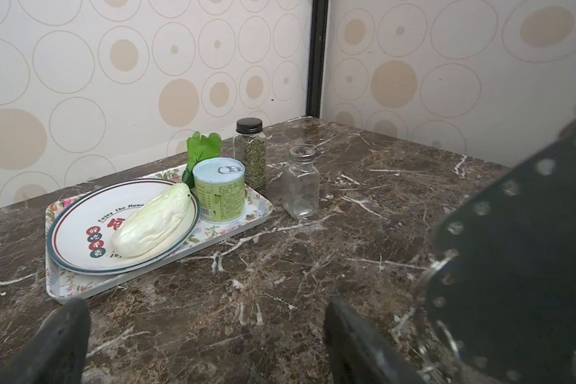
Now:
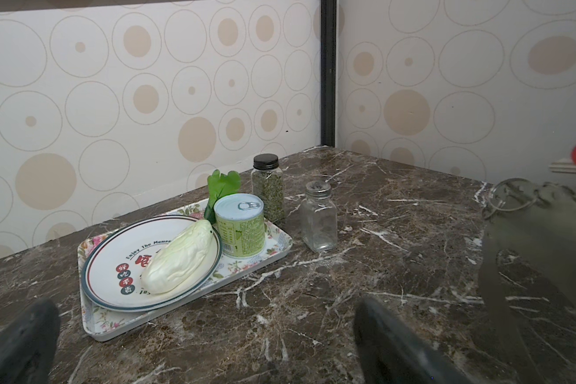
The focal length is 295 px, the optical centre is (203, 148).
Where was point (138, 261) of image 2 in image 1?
[110, 224]
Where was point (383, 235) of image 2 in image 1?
[363, 203]
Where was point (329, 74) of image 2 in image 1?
[319, 42]
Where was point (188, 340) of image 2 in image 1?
[159, 304]
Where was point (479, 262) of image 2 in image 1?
[457, 231]
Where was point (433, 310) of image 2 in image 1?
[410, 276]
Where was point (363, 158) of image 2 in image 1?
[347, 129]
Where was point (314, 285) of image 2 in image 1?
[292, 251]
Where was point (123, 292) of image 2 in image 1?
[93, 255]
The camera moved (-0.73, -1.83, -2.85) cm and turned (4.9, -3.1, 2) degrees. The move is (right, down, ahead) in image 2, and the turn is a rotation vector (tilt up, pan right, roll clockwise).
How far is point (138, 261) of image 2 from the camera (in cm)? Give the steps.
In image 1: (110, 224)
Lens distortion: small, but non-square pixels can throw off triangulation
Estimated depth ≈ 44.3 cm
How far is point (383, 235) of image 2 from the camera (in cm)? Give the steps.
In image 1: (363, 203)
Lens distortion: small
Corrected for the turn = (363, 203) rotated by (-4.9, 3.1, -2) degrees = (390, 226)
Shift in y = 226 - 235 = -9 px, too small to triangulate
Estimated depth ≈ 44.1 cm
